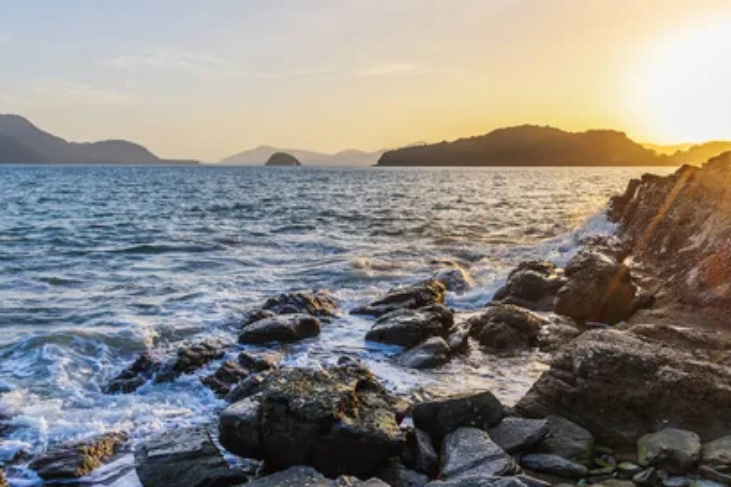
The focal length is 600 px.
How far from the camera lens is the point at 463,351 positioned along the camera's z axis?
46.6ft

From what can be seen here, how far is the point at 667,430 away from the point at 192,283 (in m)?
17.4

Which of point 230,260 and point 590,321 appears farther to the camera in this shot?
point 230,260

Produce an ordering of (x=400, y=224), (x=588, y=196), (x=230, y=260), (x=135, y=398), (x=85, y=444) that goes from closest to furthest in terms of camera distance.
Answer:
(x=85, y=444) → (x=135, y=398) → (x=230, y=260) → (x=400, y=224) → (x=588, y=196)

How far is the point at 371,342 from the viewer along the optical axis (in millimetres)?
15095

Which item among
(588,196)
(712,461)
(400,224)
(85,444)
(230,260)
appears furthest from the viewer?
(588,196)

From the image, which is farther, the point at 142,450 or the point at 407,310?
the point at 407,310

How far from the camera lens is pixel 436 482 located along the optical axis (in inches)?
267

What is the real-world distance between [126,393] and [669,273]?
15.4 m

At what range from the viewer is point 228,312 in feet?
59.1

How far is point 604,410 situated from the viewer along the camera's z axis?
8.95m

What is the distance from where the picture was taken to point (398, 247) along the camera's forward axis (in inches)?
1223

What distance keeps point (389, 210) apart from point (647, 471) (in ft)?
145

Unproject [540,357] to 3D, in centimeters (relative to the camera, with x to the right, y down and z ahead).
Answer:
(402, 262, 1367)

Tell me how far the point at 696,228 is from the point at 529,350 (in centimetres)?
861

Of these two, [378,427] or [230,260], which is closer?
[378,427]

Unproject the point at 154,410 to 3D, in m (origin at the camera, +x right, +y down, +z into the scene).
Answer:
(-3.79, 3.03, 10.94)

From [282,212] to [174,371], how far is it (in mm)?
37875

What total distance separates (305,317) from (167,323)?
3869 mm

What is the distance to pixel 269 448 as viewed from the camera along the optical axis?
302 inches

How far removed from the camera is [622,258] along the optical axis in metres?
24.7

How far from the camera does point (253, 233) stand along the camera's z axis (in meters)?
36.0

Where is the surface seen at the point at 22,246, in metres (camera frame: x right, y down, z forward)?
(-16.32, 0.15, 29.28)
